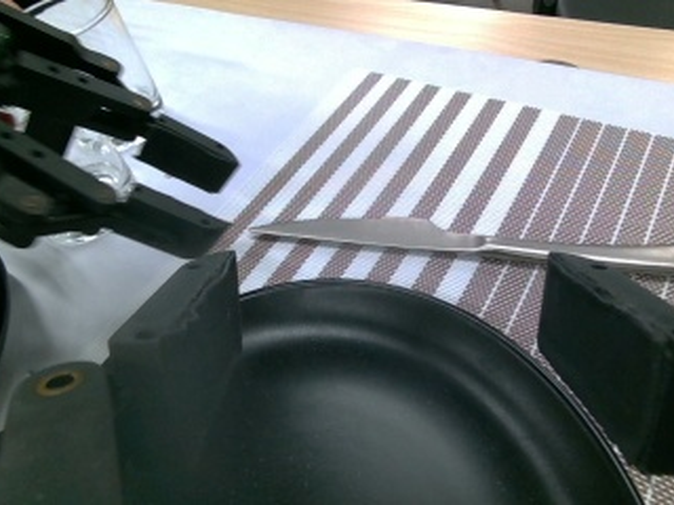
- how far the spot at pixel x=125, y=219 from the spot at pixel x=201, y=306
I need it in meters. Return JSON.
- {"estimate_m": 0.108}
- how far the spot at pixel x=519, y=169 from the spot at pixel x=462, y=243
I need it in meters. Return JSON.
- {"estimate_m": 0.062}
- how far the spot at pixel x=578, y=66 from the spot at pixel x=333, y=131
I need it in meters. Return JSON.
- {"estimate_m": 0.185}
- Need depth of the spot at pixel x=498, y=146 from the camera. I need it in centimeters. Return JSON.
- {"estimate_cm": 26.1}
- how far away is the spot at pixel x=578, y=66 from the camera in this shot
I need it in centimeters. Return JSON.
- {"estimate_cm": 32.1}
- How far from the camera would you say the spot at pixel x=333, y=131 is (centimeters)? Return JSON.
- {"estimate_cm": 29.8}
